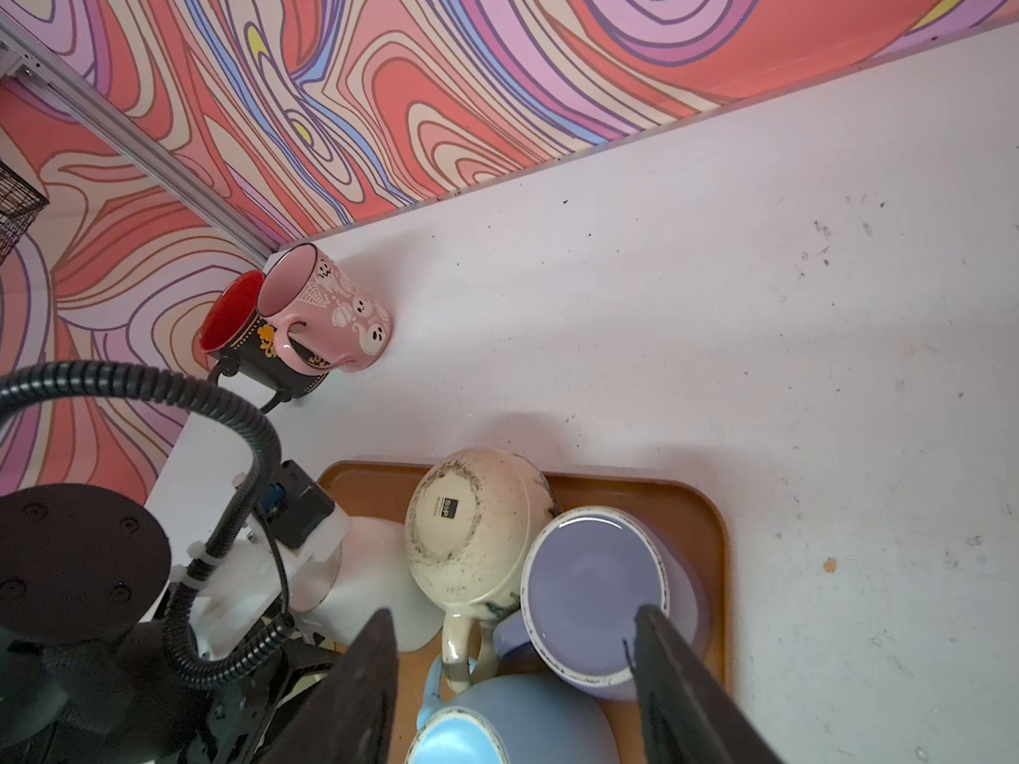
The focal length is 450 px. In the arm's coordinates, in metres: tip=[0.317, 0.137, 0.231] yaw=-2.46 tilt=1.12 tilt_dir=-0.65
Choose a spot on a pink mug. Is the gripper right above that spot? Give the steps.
Pink mug: at (320, 312)
Where the gripper would land: (684, 682)
Offset right in the image ≈ -0.277 m
Offset up in the image ≈ 0.292 m
Image right, in the arm's axes = (cos(yaw), sin(yaw)) = (cos(-2.46), sin(-2.46)) = (-0.777, -0.630)
Image up, in the arm's axes = (-sin(yaw), cos(yaw)) = (0.630, -0.777)
Move = offset right * image right + offset up * image up = -0.277 * (-0.777, -0.630) + 0.292 * (0.630, -0.777) = (0.399, -0.052) m
New position = tip + move = (0.317, 0.137) + (0.399, -0.052) = (0.716, 0.085) m
Distance to move = sqrt(0.399^2 + (-0.052)^2) = 0.402 m
Lined up (within 0.02 m)? 0.402 >= 0.02, so no
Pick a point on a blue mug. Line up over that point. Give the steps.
Blue mug: at (517, 726)
Where the gripper would land: (684, 682)
Offset right in the image ≈ -0.066 m
Offset up in the image ≈ -0.018 m
Image right, in the arm's axes = (cos(yaw), sin(yaw)) = (cos(-2.46), sin(-2.46)) = (-0.777, -0.630)
Image up, in the arm's axes = (-sin(yaw), cos(yaw)) = (0.630, -0.777)
Move = offset right * image right + offset up * image up = -0.066 * (-0.777, -0.630) + (-0.018) * (0.630, -0.777) = (0.040, 0.056) m
New position = tip + move = (0.317, 0.137) + (0.040, 0.056) = (0.357, 0.193) m
Distance to move = sqrt(0.040^2 + 0.056^2) = 0.069 m
Lined up already (within 0.02 m)? 0.069 >= 0.02, so no
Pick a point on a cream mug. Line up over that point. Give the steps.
Cream mug: at (481, 507)
Where the gripper would land: (684, 682)
Offset right in the image ≈ -0.087 m
Offset up in the image ≈ 0.081 m
Image right, in the arm's axes = (cos(yaw), sin(yaw)) = (cos(-2.46), sin(-2.46)) = (-0.777, -0.630)
Image up, in the arm's axes = (-sin(yaw), cos(yaw)) = (0.630, -0.777)
Move = offset right * image right + offset up * image up = -0.087 * (-0.777, -0.630) + 0.081 * (0.630, -0.777) = (0.119, -0.008) m
New position = tip + move = (0.317, 0.137) + (0.119, -0.008) = (0.436, 0.129) m
Distance to move = sqrt(0.119^2 + (-0.008)^2) = 0.119 m
Lined up already (within 0.02 m)? 0.119 >= 0.02, so no
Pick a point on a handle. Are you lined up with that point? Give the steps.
Handle: at (284, 348)
Where the gripper would land: (684, 682)
Offset right in the image ≈ -0.301 m
Offset up in the image ≈ 0.251 m
Image right, in the arm's axes = (cos(yaw), sin(yaw)) = (cos(-2.46), sin(-2.46)) = (-0.777, -0.630)
Image up, in the arm's axes = (-sin(yaw), cos(yaw)) = (0.630, -0.777)
Move = offset right * image right + offset up * image up = -0.301 * (-0.777, -0.630) + 0.251 * (0.630, -0.777) = (0.392, -0.005) m
New position = tip + move = (0.317, 0.137) + (0.392, -0.005) = (0.709, 0.132) m
Distance to move = sqrt(0.392^2 + (-0.005)^2) = 0.392 m
Lined up (within 0.02 m)? 0.392 >= 0.02, so no
